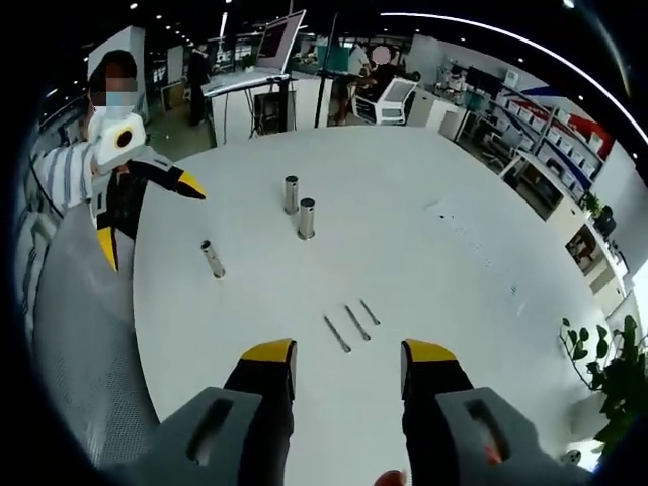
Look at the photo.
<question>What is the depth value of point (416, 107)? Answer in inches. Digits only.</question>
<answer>108.4</answer>
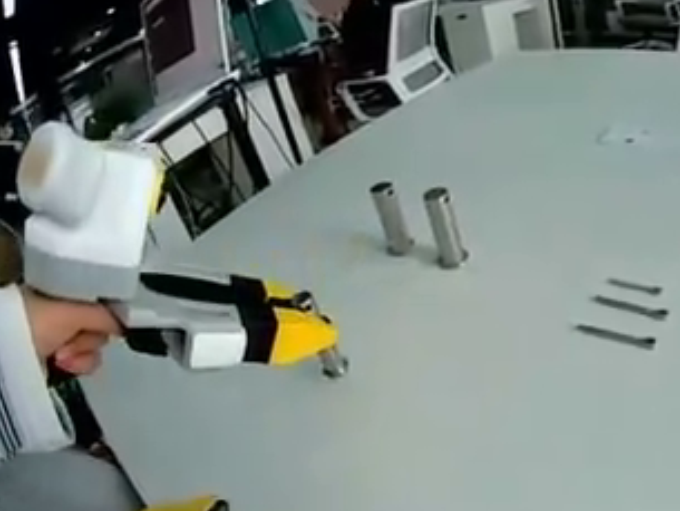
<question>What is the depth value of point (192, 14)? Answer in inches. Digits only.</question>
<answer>29.2</answer>
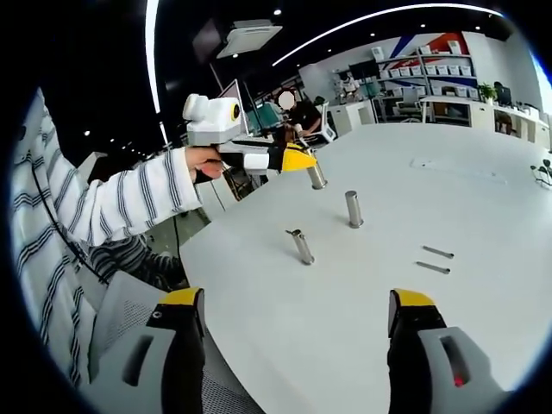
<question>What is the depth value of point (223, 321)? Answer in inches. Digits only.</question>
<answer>9.0</answer>
